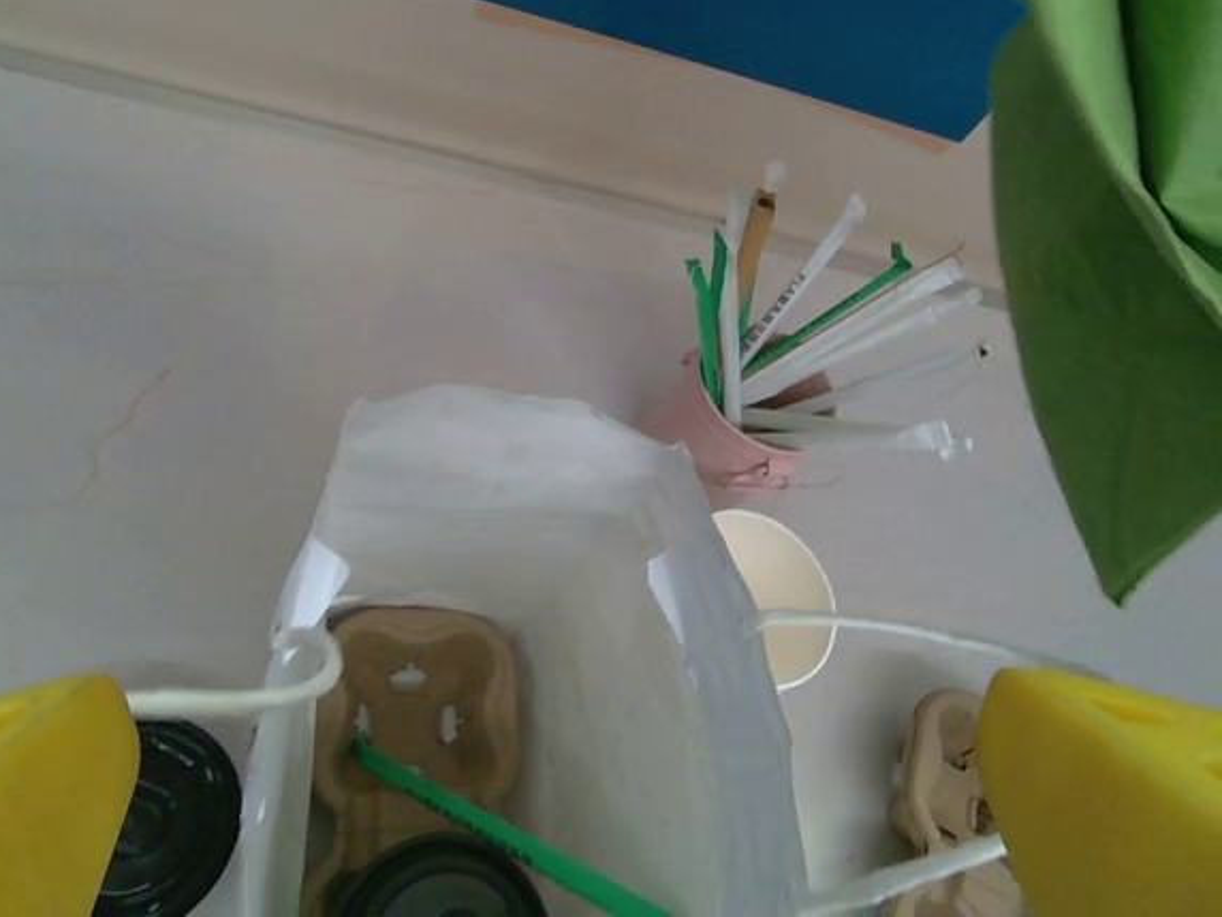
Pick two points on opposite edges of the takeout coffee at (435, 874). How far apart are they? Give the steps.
Physical span ~ 6.7 cm
Edges: (353, 874), (526, 874)
Apparent span = 526 - 353 = 173 px
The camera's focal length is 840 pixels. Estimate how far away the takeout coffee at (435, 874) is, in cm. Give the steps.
Distance from the camera = focal length * physical span / apparent span = 840 * 6.7 / 173 = 32.5 cm
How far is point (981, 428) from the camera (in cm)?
71.7
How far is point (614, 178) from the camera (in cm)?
72.8
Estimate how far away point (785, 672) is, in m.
0.384
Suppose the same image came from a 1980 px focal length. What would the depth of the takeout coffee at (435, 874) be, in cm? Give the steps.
Distance from the camera = focal length * physical span / apparent span = 1980 * 6.7 / 173 = 76.7 cm
